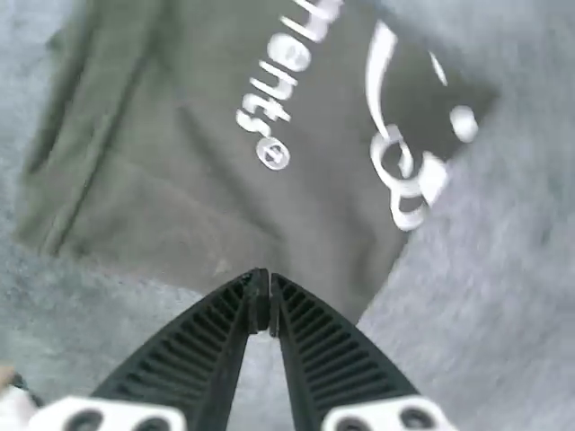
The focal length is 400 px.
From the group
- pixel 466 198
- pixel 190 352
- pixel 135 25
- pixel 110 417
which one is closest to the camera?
pixel 110 417

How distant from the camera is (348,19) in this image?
0.18m

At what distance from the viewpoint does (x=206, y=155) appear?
199 millimetres

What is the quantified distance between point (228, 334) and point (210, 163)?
115 millimetres

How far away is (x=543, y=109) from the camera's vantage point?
0.19 metres

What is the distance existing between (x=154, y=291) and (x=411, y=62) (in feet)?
0.58

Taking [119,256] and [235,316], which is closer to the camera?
[235,316]

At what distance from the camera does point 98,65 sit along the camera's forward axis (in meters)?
0.18

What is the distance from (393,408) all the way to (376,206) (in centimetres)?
14.0

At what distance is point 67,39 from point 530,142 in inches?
8.57

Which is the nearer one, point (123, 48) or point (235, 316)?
point (235, 316)

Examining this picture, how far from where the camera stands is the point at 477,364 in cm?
24.4

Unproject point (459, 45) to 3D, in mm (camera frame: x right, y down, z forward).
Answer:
(72, -75, 179)

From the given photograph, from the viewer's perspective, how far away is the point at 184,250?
0.715 ft

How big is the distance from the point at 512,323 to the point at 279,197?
15.2 cm

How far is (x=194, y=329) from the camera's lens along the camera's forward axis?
0.334 feet

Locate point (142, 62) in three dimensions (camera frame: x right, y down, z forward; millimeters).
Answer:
(-69, -69, 183)

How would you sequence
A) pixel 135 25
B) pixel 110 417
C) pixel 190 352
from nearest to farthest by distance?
pixel 110 417 → pixel 190 352 → pixel 135 25

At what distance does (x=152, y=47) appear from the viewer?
0.18m

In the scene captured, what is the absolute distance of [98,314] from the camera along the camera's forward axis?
0.767ft

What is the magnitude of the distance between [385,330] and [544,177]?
0.12 m

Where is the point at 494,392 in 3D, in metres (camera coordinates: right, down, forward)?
(0.123, 0.110, 0.252)

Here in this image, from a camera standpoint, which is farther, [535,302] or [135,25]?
[535,302]
